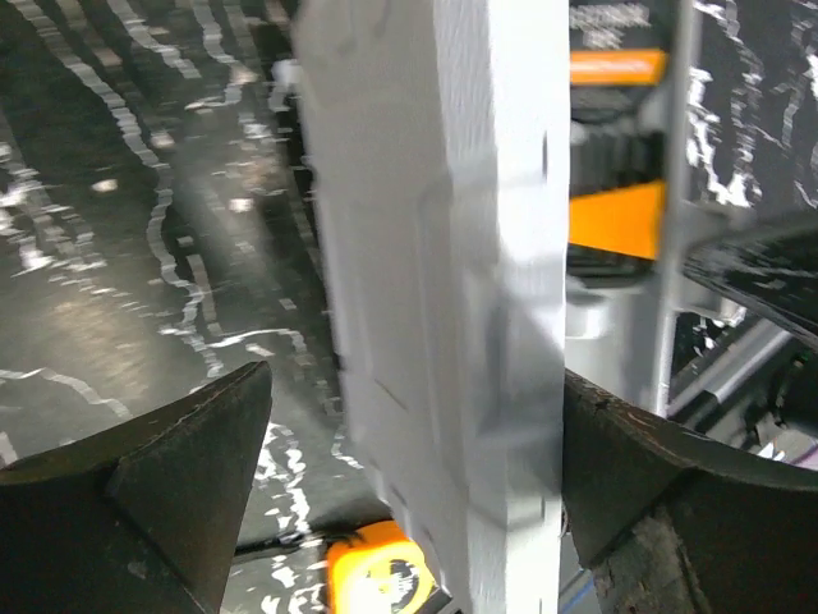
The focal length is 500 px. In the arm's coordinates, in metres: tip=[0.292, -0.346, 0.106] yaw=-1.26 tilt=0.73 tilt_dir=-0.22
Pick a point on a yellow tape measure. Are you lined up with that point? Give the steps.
Yellow tape measure: at (378, 574)
Spot straight below the gripper: (323, 305)
Offset right in the picture: about 0.022 m
Offset up in the picture: about -0.146 m
Picture right, in the arm's axes = (cos(yaw), sin(yaw)) = (cos(-1.26), sin(-1.26)) = (0.306, -0.952)
Picture up, in the arm's axes = (-sin(yaw), cos(yaw)) = (0.952, 0.306)
Move = offset right * picture right + offset up * picture up = 0.022 * (0.306, -0.952) + (-0.146) * (0.952, 0.306) = (-0.132, -0.066) m
Goal = tip + move = (0.292, -0.346) + (-0.132, -0.066) = (0.160, -0.412) m
Length of the move = sqrt((-0.132)^2 + (-0.066)^2) = 0.148 m
Lined up (within 0.02 m)? 0.148 >= 0.02, so no
